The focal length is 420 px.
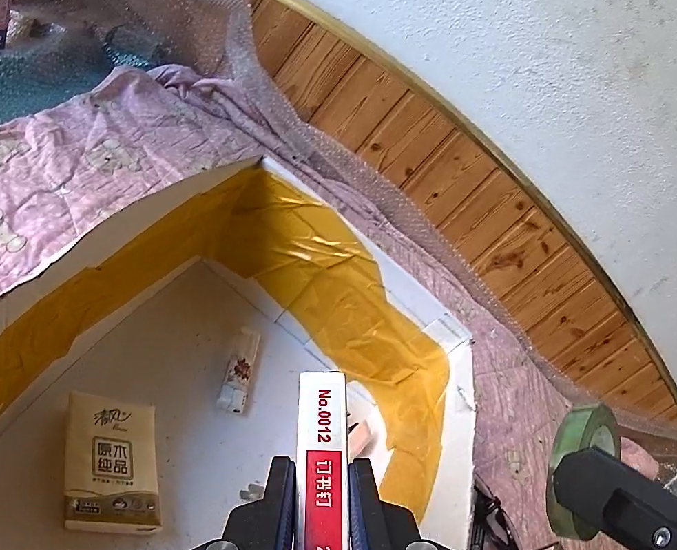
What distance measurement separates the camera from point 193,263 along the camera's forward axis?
361 millimetres

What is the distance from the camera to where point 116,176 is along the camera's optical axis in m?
0.387

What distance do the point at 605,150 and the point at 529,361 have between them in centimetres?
43.1

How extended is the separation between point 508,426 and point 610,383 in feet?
1.452

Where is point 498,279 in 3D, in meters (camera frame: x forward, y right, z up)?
(0.735, 0.290, 0.001)

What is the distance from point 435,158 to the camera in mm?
658

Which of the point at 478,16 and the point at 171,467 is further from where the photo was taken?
the point at 478,16

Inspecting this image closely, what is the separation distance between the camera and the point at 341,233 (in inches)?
12.84

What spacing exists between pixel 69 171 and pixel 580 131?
0.704m

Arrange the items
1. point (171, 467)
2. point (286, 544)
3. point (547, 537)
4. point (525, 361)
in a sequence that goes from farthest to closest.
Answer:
point (525, 361), point (547, 537), point (171, 467), point (286, 544)

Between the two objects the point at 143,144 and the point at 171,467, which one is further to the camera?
the point at 143,144

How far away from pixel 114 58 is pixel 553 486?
0.737 metres

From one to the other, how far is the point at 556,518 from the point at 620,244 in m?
0.722

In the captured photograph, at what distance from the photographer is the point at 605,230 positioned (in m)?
0.653

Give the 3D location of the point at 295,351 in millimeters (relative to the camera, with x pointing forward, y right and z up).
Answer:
(371, -38, -68)

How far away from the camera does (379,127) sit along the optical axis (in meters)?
0.651

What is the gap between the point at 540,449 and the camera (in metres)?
0.564

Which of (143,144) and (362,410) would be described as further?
(143,144)

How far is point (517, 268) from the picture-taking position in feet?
2.351

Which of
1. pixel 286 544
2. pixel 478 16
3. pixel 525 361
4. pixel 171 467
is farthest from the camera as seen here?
pixel 525 361

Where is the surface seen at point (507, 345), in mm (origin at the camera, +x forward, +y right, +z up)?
(731, 313, -121)

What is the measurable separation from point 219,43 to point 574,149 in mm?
578

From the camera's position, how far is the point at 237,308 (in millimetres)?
359
